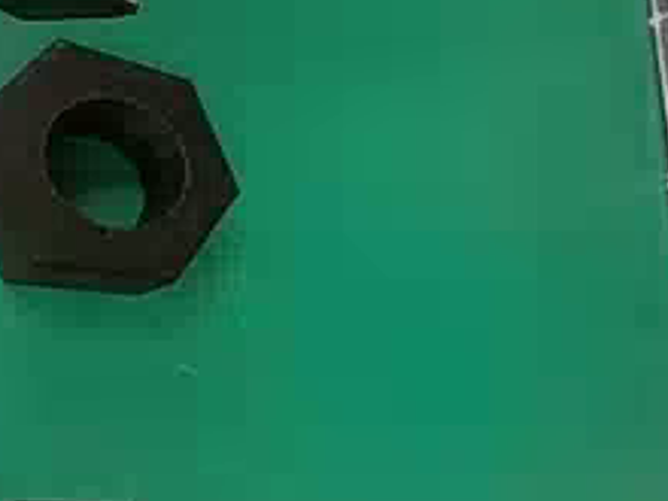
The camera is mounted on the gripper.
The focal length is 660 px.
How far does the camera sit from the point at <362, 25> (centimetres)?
around 40.8 centimetres
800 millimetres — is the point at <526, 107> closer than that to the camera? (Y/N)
Y
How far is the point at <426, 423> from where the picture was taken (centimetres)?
around 38.3 centimetres
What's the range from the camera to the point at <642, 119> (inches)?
around 22.7 inches
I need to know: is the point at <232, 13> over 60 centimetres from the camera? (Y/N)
N
